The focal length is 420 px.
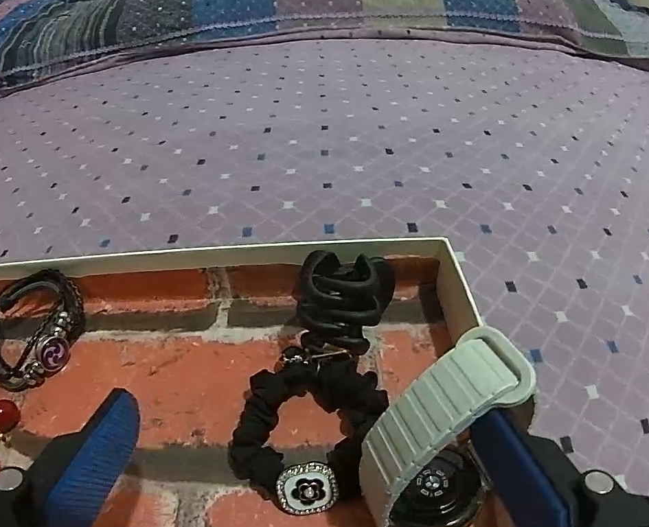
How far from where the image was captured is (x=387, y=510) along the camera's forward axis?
4.32 inches

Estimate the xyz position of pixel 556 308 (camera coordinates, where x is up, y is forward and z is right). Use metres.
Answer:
(-0.025, 0.220, 0.135)

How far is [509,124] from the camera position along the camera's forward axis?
406 millimetres

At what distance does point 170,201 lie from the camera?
30.6cm

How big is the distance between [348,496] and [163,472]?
7.8 centimetres

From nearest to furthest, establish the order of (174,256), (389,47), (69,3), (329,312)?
1. (329,312)
2. (174,256)
3. (389,47)
4. (69,3)

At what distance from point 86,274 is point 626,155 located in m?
0.512

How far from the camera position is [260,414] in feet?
0.540

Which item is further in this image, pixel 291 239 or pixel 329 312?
pixel 291 239

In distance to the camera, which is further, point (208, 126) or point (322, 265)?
point (208, 126)

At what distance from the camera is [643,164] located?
14.07 inches

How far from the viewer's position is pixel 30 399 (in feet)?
0.576

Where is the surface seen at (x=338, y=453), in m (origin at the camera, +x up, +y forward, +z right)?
(-0.071, 0.149, 0.006)

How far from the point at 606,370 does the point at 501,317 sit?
6.9cm

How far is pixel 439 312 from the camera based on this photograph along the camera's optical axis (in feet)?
0.715

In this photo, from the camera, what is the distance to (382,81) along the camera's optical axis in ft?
1.664

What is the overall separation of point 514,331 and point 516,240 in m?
0.079

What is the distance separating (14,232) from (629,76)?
1.039 m

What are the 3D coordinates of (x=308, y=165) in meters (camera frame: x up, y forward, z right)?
(0.079, 0.335, -0.012)

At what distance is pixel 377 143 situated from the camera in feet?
1.199

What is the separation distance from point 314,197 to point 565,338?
190 mm

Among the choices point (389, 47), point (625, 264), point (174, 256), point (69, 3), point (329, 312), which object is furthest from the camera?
point (69, 3)
